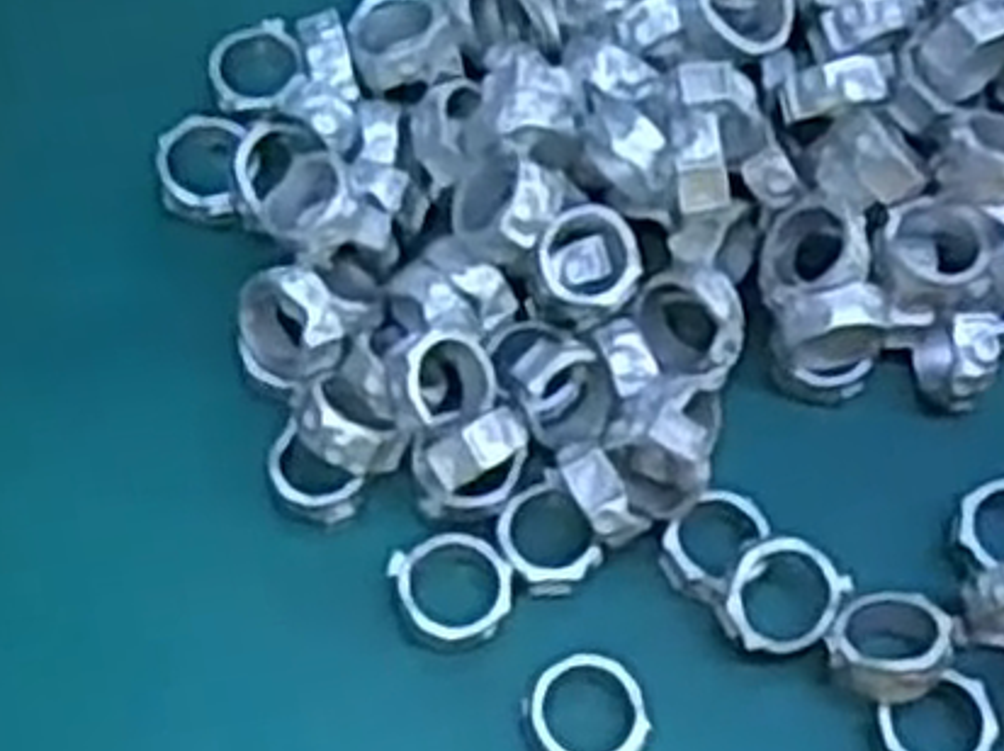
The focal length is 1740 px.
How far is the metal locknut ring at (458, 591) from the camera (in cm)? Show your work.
Opposite edges: (388, 590), (515, 590)
Real size ≈ 2.4 cm
Apparent size = 515 - 388 = 127 px
Depth = focal length × real size / apparent size = 1740 × 2.4 / 127 = 32.9 cm
